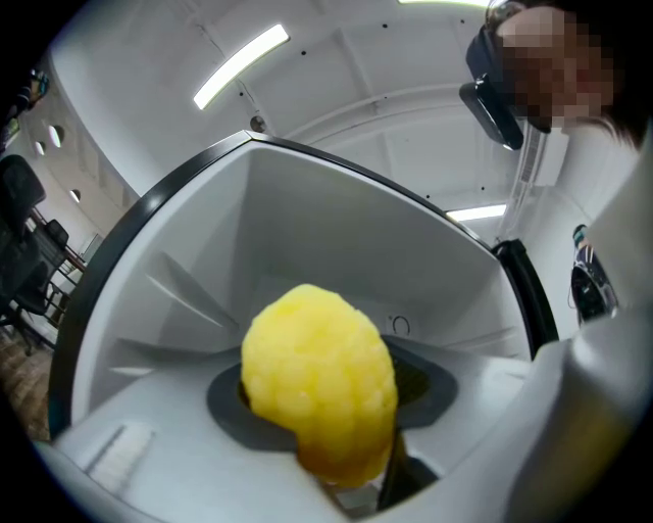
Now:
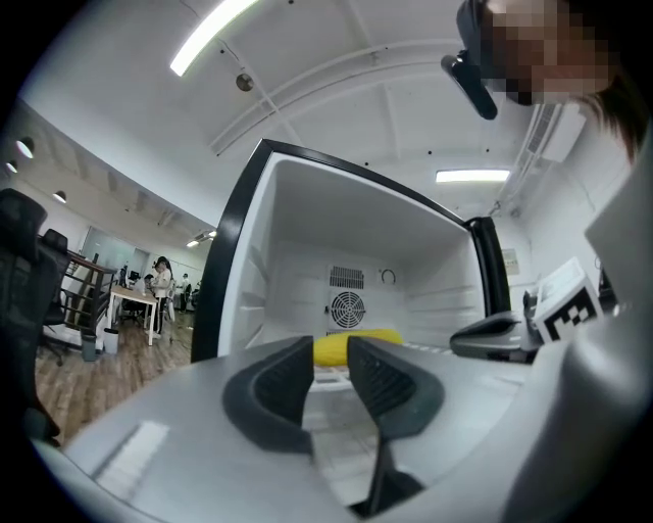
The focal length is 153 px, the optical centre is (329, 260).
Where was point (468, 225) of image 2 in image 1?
[496, 252]
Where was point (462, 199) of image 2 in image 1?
hidden
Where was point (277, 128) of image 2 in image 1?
hidden
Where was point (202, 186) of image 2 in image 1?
hidden
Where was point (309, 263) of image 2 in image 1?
hidden
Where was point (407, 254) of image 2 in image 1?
[424, 295]
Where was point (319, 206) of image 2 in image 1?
[311, 223]
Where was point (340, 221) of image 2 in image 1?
[340, 247]
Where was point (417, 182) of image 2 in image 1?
hidden
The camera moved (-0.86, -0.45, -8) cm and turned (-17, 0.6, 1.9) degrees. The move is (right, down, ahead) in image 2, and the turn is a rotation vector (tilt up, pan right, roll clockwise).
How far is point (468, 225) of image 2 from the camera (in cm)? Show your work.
Same point in image 1: (496, 252)
Lens distortion: too large to triangulate
Estimated depth ≈ 25.8 cm
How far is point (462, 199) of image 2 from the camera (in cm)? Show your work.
Same point in image 1: hidden, so can't triangulate
Estimated depth ≈ 248.1 cm
